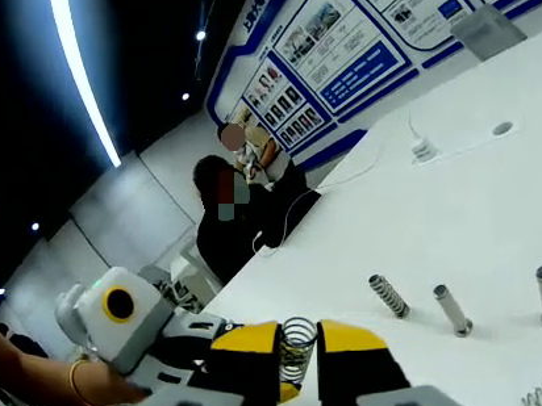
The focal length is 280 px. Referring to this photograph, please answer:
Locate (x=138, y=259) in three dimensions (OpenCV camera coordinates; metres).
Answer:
(-2.247, 0.958, 4.242)

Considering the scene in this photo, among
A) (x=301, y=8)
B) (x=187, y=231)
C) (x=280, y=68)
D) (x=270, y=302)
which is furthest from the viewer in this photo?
(x=187, y=231)

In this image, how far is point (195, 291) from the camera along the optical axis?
9.018ft

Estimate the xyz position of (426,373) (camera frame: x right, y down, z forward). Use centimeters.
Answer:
(12.0, 14.0, 16.5)

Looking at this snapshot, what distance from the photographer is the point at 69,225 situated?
384.2 centimetres

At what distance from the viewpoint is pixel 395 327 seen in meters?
0.236

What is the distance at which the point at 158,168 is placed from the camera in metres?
4.631

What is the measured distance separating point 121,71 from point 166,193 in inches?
90.50

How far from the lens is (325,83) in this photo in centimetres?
270.6

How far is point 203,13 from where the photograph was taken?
284.5 cm

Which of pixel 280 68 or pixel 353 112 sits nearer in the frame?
pixel 353 112

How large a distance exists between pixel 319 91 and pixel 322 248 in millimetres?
2706

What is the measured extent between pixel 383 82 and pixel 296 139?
172.0 cm

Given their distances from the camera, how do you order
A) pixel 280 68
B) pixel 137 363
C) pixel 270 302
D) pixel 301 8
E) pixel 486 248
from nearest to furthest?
1. pixel 137 363
2. pixel 486 248
3. pixel 270 302
4. pixel 301 8
5. pixel 280 68

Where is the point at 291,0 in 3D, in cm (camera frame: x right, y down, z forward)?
(14.3, -195.7, 215.5)

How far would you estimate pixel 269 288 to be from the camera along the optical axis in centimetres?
56.4

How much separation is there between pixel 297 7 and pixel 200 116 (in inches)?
129.86

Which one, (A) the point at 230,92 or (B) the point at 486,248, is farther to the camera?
(A) the point at 230,92

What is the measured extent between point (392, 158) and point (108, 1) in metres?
2.817

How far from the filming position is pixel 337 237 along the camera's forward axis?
52.3cm

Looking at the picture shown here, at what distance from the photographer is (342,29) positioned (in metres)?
2.077

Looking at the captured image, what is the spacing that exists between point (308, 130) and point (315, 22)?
150.0 centimetres

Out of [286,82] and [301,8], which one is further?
[286,82]
